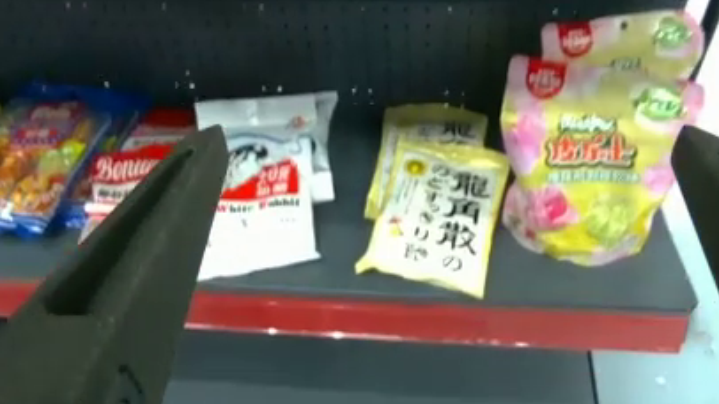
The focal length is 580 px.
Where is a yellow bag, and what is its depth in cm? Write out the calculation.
Location: (432, 229)
Opposite edges: (385, 202), (495, 225)
Size in the image = √((495 - 385)² + (225 - 202)²) = 112 px
Real size ≈ 12.1 cm
Depth = focal length · real size / size in the image = 580 · 12.1 / 112 = 62.7 cm
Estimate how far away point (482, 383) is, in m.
0.952
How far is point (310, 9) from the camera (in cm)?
70.5
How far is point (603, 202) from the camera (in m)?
0.568
